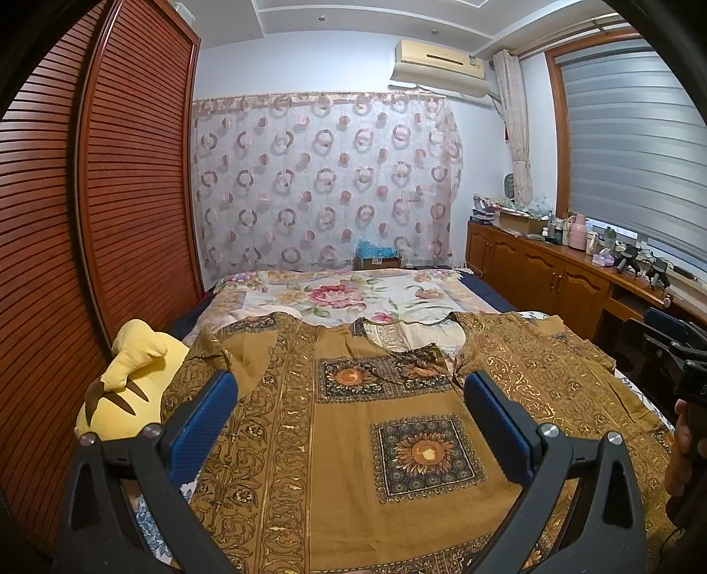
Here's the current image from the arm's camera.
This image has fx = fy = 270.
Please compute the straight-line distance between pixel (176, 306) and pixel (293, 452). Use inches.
around 40.3 inches

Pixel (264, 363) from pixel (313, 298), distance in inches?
around 38.0 inches

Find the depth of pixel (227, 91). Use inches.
around 62.8 inches

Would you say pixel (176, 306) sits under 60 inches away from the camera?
yes

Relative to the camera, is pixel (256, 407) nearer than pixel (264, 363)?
yes

